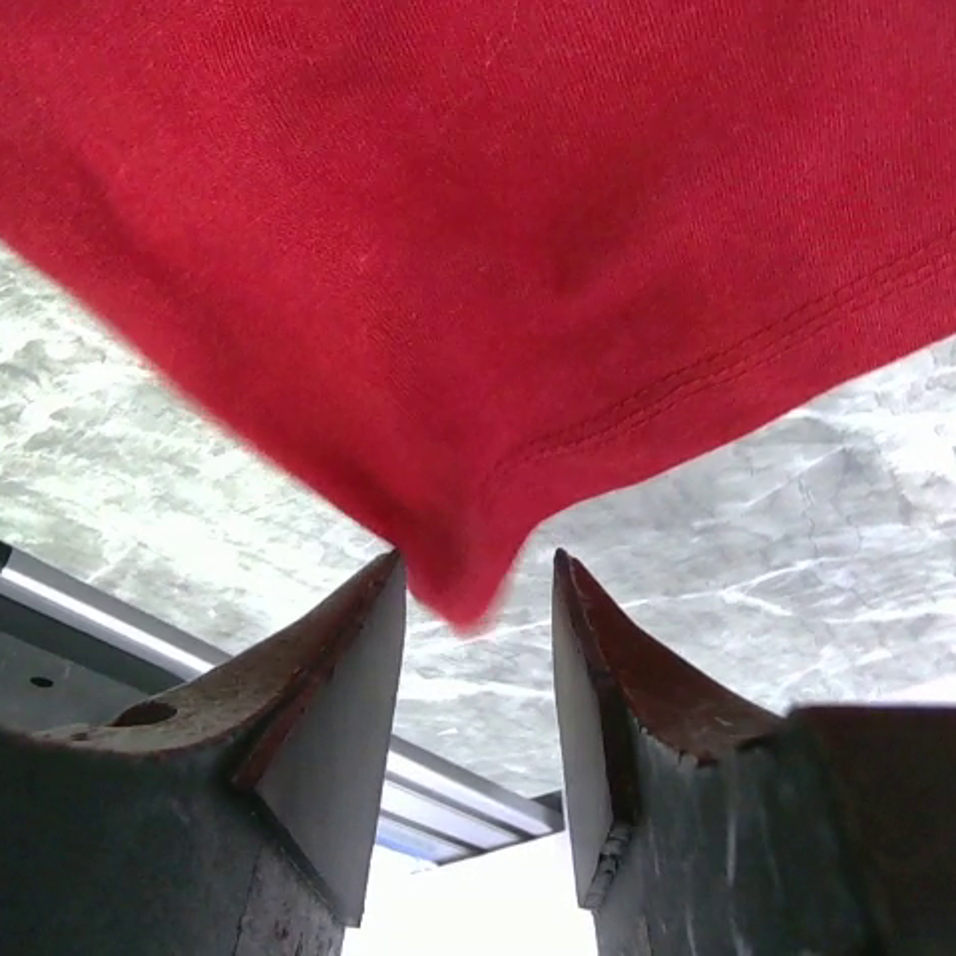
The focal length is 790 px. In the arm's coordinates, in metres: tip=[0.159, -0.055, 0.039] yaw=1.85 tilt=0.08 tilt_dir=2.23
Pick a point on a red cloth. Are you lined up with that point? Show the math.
Red cloth: pixel (484, 257)
Going straight down, the gripper lands at: (469, 455)
Offset right in the image ≈ 0.004 m
Offset up in the image ≈ 0.048 m
Image right, in the arm's axes = (cos(yaw), sin(yaw)) = (cos(1.85), sin(1.85)) = (-0.276, 0.961)
Image up, in the arm's axes = (-sin(yaw), cos(yaw)) = (-0.961, -0.276)
Move = offset right × image right + offset up × image up = 0.004 × (-0.276, 0.961) + 0.048 × (-0.961, -0.276) = (-0.047, -0.009) m
Goal = tip + move = (0.159, -0.055) + (-0.047, -0.009) = (0.112, -0.064) m
Length of the move = √((-0.047)² + (-0.009)²) = 0.048 m
Lined up (within 0.02 m)? 0.048 ≥ 0.02, so no
